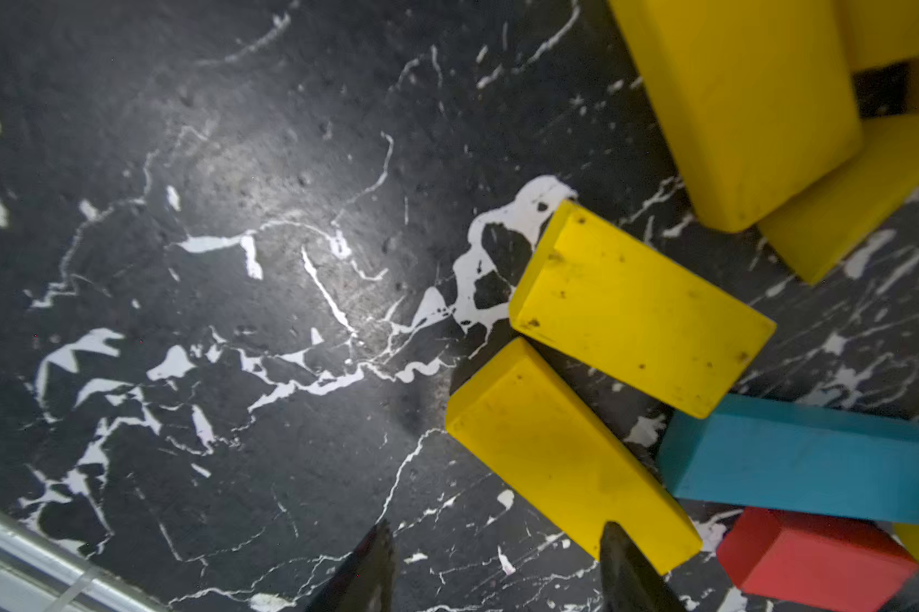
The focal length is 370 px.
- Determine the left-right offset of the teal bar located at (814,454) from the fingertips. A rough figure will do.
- 4 inches right
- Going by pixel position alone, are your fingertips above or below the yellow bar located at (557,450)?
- below
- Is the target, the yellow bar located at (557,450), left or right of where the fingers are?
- right
